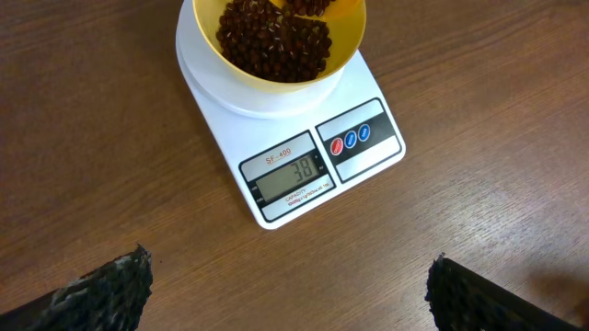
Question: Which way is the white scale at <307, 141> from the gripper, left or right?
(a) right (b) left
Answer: a

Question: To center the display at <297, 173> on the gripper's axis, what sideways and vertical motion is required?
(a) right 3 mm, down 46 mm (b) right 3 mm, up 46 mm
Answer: a

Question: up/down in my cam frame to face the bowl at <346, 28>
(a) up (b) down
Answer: a

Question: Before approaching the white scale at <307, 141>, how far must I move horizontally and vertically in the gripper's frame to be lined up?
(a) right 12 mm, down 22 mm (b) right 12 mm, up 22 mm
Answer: a

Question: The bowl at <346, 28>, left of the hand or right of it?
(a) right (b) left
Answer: a

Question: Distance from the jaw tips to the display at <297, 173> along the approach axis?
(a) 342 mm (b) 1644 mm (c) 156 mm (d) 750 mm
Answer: c

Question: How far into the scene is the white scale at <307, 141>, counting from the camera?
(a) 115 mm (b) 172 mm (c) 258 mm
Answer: c

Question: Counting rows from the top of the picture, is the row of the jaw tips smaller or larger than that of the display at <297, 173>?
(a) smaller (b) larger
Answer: b

